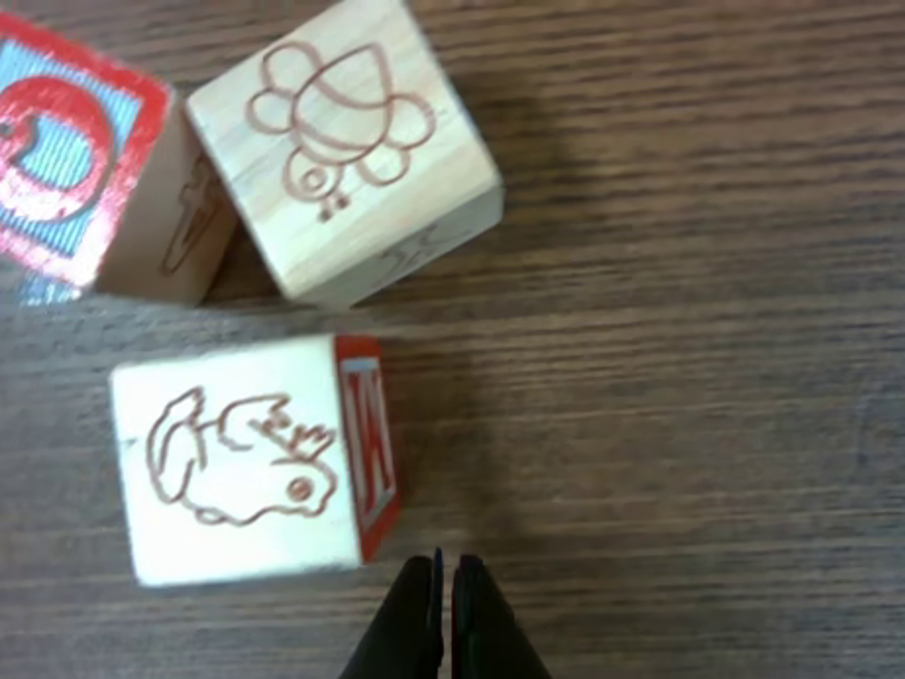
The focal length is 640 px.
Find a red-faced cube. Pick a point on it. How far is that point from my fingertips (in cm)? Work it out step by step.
Where the fingertips would meet: at (444, 585), depth ≈ 9.5 cm
Red-faced cube: at (65, 175), depth ≈ 8.3 cm
Ahead = object depth − fingertip depth = 8.3 − 9.5 = -1.2 cm
Right of the fingertips ≈ -5.0 cm
Down from the fingertips ≈ -5.8 cm
Distance = √(ahead² + right² + down²) = √((-1.2)² + (-5.0)² + (-5.8)²) = 7.8 cm
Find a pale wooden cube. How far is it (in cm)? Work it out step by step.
Position in the image: (340, 136)
Opposite edges: (242, 211), (454, 92)
Span in the image = √((454 − 242)² + (211 − 92)²) = 243 px
Real span ≈ 3.0 cm
Distance from the camera = focal length × real span / span in the image = 640 × 3.0 / 243 = 7.9 cm
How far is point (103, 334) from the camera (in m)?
0.114
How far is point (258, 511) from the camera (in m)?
0.080
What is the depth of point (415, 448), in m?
0.109
